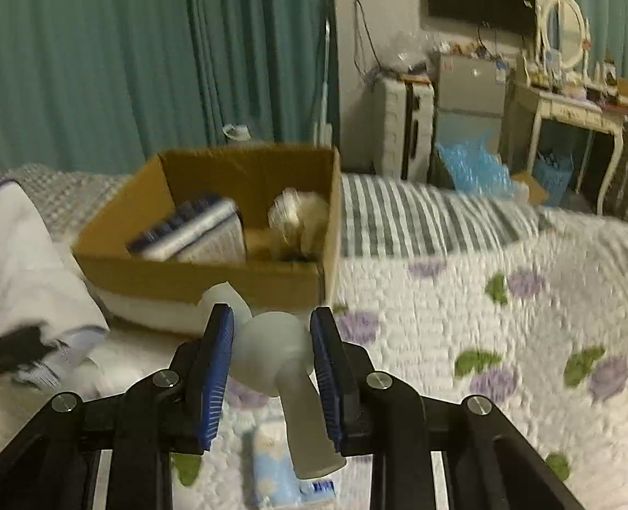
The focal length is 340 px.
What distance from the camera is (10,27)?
1.804ft

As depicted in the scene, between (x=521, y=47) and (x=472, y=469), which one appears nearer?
(x=472, y=469)

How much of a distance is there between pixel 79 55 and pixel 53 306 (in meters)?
1.339

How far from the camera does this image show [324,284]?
23.4cm

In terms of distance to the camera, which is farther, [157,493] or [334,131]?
[334,131]

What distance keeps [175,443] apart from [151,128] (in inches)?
70.28

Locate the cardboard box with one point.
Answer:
[211, 282]

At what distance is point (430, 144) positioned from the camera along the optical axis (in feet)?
5.376

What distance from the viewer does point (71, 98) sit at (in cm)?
93.5

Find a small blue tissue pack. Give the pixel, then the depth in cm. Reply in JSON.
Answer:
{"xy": [277, 475], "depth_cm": 20.1}

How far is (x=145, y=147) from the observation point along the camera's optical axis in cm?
148.3

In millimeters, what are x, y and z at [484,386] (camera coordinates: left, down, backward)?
(-154, 118, -259)

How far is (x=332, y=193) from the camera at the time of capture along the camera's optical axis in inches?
11.18

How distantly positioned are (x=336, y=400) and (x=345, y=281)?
29.0 centimetres

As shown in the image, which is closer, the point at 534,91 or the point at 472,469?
the point at 472,469

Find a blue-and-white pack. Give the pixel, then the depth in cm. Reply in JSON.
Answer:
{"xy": [194, 232], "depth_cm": 28.9}

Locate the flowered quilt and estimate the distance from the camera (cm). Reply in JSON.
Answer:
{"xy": [520, 353], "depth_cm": 27.1}

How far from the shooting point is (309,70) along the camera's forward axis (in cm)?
189.8

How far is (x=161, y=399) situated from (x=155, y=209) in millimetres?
347

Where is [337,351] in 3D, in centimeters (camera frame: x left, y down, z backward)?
(-0.7, 2.7, -9.2)

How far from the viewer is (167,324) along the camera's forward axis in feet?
0.910
